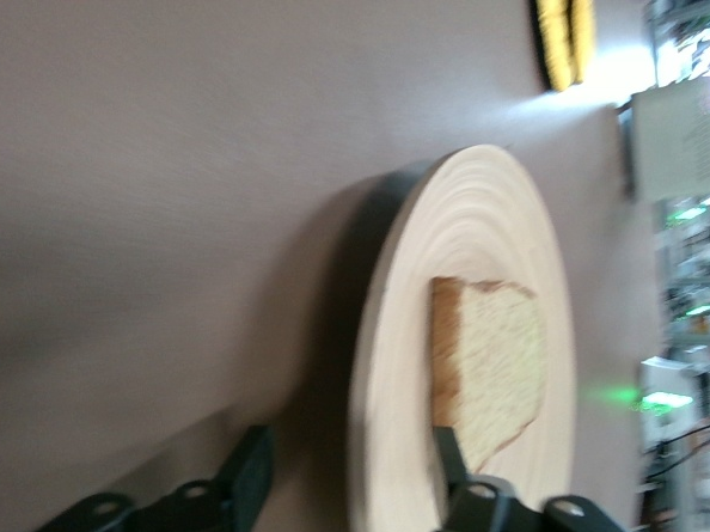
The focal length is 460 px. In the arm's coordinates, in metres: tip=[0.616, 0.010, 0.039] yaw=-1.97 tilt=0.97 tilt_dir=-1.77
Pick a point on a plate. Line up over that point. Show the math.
Plate: pixel (472, 215)
Going straight down, the gripper lands at: (273, 451)
Gap right in the picture ≈ 0.130 m
Gap up in the picture ≈ 0.116 m
Picture right, in the arm's axes = (cos(yaw), sin(yaw)) = (cos(-1.97), sin(-1.97)) = (-0.389, -0.921)
Picture up, in the arm's axes = (-sin(yaw), cos(yaw)) = (0.921, -0.389)
Move = gap right × picture right + gap up × picture up = 0.130 × (-0.389, -0.921) + 0.116 × (0.921, -0.389) = (0.056, -0.165) m
Target = tip + move = (0.616, 0.010) + (0.056, -0.165) = (0.672, -0.155) m
Distance to move = √(0.056² + (-0.165)²) = 0.174 m
Lined up before moving (within 0.02 m)? 0.174 ≥ 0.02, so no
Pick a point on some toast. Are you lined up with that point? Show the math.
Toast: pixel (497, 359)
Going straight down, the gripper lands at: (273, 451)
Gap right in the picture ≈ 0.157 m
Gap up in the picture ≈ 0.027 m
Picture right, in the arm's axes = (cos(yaw), sin(yaw)) = (cos(-1.97), sin(-1.97)) = (-0.389, -0.921)
Picture up, in the arm's axes = (-sin(yaw), cos(yaw)) = (0.921, -0.389)
Move = gap right × picture right + gap up × picture up = 0.157 × (-0.389, -0.921) + 0.027 × (0.921, -0.389) = (-0.036, -0.155) m
Target = tip + move = (0.616, 0.010) + (-0.036, -0.155) = (0.580, -0.145) m
Distance to move = √((-0.036)² + (-0.155)²) = 0.159 m
Lined up (within 0.02 m)? 0.159 ≥ 0.02, so no
